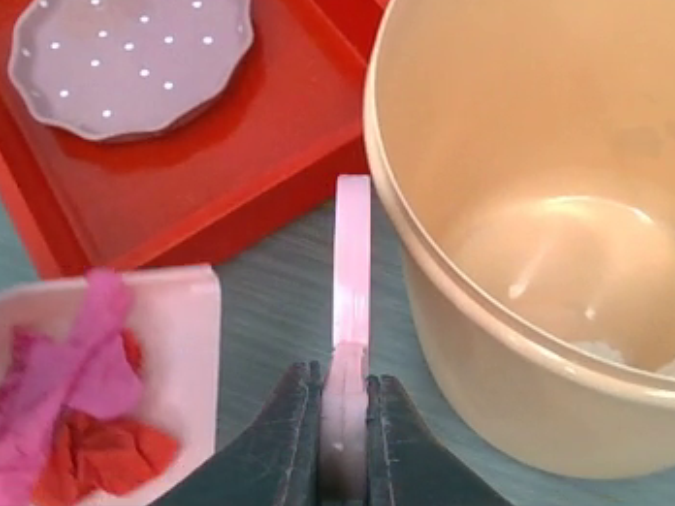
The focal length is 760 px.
Q: Camera distance of pixel <485, 402>? Roughly is fine.
A: 368 millimeters
Q: Find the distance between pixel <121, 334> and the camera. Roughly is fine.
A: 348 millimeters
Q: Estimate the distance from the camera to pixel <414, 107>. Roughly is fine.
A: 341 millimeters
Q: Check which of pixel <253, 382> and pixel <26, 468> is farther from the camera.
A: Pixel <253, 382>
Q: How far does pixel <121, 334> sit from pixel <625, 229>? Roughly is fine.
A: 335 millimeters
Q: Check: pixel <158, 280> nearer than 200 millimeters to camera? True or false?
A: False
Q: How far does the camera sit from pixel <625, 229>? Roughly is fine.
A: 504 millimeters
Q: How far does pixel <253, 382> sit from pixel <485, 402>? Roughly is fine.
A: 180 millimeters
